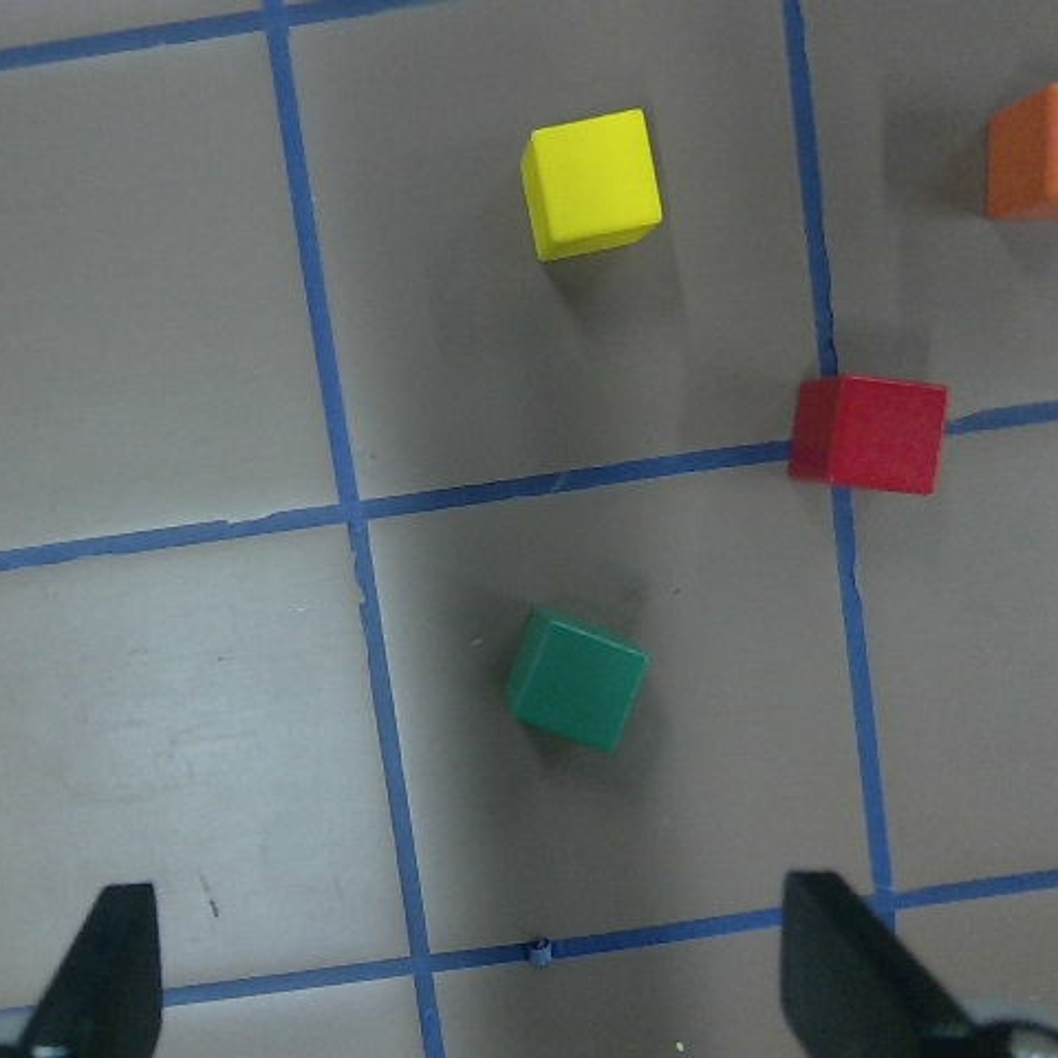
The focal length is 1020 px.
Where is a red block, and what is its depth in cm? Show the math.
Pixel: (865, 430)
Edge pixels: (862, 485), (875, 378)
Span in pixels = √((875 - 862)² + (485 - 378)²) = 108 px
True span ≈ 4.8 cm
Distance from the camera = focal length · true span / span in pixels = 1020 · 4.8 / 108 = 45.3 cm
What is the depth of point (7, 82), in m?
0.488
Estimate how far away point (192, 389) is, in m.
0.501
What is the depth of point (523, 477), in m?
0.504
